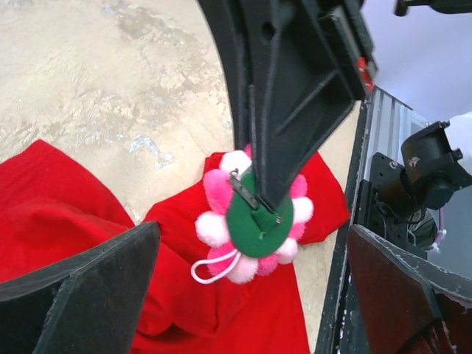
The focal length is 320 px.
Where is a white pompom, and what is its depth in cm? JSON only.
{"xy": [210, 226], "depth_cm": 14.0}
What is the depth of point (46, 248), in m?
0.28
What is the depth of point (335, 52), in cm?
16.6
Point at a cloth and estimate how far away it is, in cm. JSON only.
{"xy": [39, 212], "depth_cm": 25.5}
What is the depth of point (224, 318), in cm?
21.7
